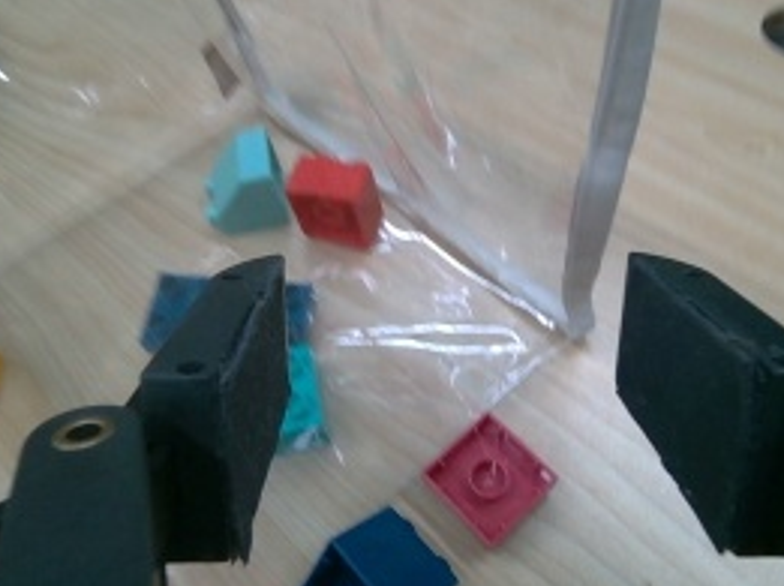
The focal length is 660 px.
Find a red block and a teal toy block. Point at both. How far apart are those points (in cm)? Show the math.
Red block: at (491, 479), depth: about 21.4 cm
Teal toy block: at (247, 208), depth: about 27.7 cm
Gap in the image plane: about 13.3 cm
Depth gap = 27.7 - 21.4 = 6.3 cm
Straight-line distance = sqrt(gap in the image plane^2 + depth gap^2) = sqrt(13.3^2 + 6.3^2) = 14.7 cm
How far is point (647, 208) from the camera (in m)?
0.284
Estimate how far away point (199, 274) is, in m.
0.279
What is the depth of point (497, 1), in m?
0.156
